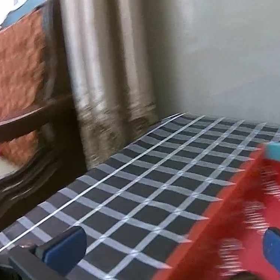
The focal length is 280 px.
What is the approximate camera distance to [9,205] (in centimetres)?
62.9

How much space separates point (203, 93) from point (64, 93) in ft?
1.212

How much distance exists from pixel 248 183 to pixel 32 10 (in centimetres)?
83.4

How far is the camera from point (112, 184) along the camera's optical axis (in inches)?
15.41

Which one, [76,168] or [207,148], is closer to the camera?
[207,148]

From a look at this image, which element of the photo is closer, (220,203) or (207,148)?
(220,203)

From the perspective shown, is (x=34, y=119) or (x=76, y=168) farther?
(x=76, y=168)

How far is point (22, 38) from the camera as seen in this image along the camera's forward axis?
0.787m

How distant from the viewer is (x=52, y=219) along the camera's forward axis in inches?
12.98

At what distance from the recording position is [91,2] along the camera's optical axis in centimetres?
54.8

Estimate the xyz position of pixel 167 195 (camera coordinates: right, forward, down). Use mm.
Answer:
(34, 343, 70)

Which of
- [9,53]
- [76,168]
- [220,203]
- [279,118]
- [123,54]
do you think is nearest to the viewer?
[220,203]

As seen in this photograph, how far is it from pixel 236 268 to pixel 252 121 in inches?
16.49

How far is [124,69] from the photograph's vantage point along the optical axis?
24.67 inches

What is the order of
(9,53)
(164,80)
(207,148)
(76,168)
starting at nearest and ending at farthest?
(207,148), (164,80), (76,168), (9,53)

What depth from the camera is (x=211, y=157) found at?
16.58 inches

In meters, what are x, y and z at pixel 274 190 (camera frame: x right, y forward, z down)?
(0.163, 0.305, 0.060)

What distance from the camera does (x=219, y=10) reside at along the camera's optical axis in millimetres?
531

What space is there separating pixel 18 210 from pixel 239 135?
0.549 metres

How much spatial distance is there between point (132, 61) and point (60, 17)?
0.272 m

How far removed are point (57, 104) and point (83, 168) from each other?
0.203m

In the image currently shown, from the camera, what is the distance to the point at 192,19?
579 millimetres

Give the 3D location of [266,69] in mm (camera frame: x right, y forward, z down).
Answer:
(252, 511, -148)
